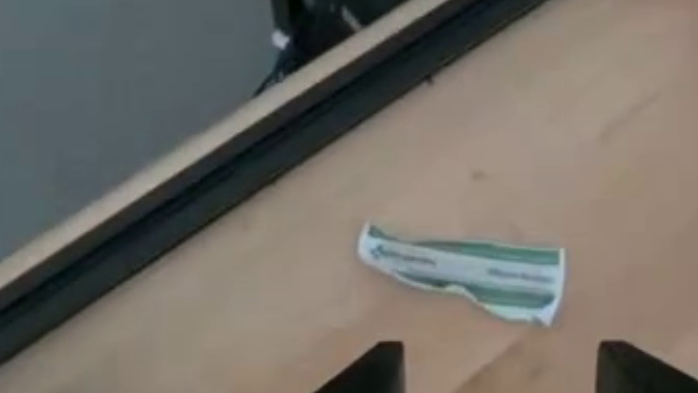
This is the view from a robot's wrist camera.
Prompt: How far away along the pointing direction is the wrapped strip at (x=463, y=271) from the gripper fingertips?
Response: About 16.0 centimeters

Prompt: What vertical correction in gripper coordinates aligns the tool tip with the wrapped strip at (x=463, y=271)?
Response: Down: 4.9 centimeters

